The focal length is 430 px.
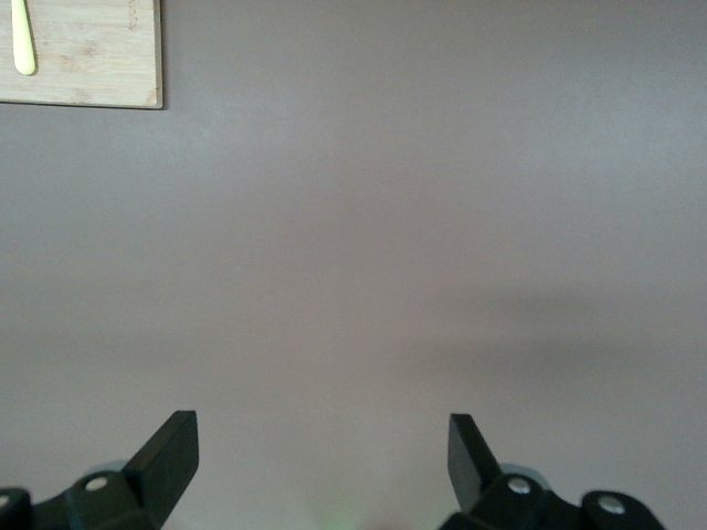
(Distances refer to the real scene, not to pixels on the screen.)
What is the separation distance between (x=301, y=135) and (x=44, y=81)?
33.0 centimetres

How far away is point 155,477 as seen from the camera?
11.8cm

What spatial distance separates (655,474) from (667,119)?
0.51m

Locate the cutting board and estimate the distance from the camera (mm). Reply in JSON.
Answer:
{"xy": [93, 62], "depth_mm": 532}

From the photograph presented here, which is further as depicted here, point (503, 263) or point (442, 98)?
point (503, 263)

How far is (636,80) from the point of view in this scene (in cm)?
53.3

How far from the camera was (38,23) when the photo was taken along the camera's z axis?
20.62 inches

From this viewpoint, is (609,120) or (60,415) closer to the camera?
(609,120)

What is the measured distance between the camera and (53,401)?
629 millimetres

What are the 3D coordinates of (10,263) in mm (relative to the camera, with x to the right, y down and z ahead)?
(-482, -5, 590)

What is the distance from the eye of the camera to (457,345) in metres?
0.60

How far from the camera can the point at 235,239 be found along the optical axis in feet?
1.90

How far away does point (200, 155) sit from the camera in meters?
0.56

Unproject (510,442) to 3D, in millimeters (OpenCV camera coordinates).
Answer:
(229, 260, 629)

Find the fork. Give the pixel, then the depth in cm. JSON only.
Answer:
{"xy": [23, 43], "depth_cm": 52.4}

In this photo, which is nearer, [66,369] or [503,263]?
[503,263]

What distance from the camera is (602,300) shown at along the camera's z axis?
1.925 feet

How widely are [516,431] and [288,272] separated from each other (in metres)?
0.41

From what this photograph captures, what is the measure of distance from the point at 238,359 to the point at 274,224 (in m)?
0.20
